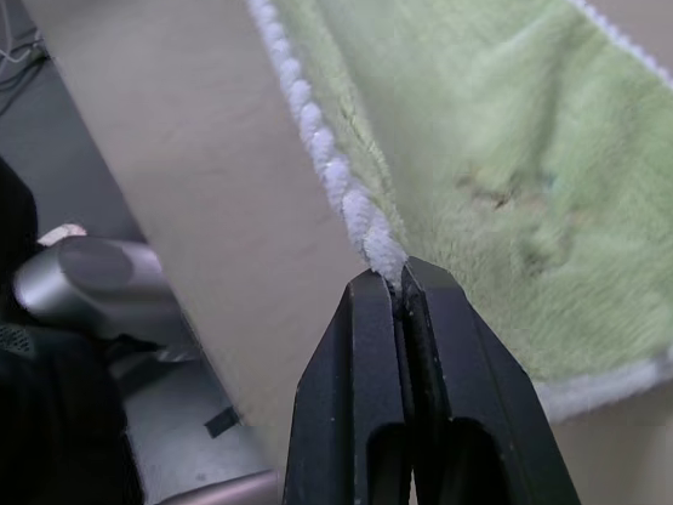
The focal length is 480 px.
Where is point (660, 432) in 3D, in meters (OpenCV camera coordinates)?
(0.093, 0.052, 0.134)

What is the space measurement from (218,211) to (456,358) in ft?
0.571

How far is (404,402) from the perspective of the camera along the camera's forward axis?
6.2 centimetres

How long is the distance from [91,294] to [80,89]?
7.09 inches

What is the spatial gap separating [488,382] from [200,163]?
0.675 feet

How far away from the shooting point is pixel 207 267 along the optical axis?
20.7cm

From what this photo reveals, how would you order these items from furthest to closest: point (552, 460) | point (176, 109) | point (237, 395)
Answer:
point (176, 109) > point (237, 395) > point (552, 460)

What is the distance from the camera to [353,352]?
0.214 feet

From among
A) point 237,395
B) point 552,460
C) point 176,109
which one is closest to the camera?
point 552,460

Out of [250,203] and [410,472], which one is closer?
[410,472]

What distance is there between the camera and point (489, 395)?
61 mm

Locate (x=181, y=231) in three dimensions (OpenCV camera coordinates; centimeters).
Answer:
(-7.1, -1.0, 22.0)

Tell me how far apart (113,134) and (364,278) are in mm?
231

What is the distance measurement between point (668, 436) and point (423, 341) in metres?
0.113

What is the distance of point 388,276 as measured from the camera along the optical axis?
86 mm

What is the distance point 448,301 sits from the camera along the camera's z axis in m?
0.073

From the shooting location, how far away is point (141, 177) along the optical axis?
243 mm

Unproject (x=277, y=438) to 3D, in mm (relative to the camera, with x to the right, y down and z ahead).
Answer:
(-20, 64, 166)

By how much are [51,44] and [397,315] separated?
1.128ft

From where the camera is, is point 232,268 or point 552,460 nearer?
point 552,460

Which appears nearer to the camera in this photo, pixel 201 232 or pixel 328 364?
pixel 328 364

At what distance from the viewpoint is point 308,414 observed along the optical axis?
0.199ft

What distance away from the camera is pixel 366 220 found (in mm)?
93
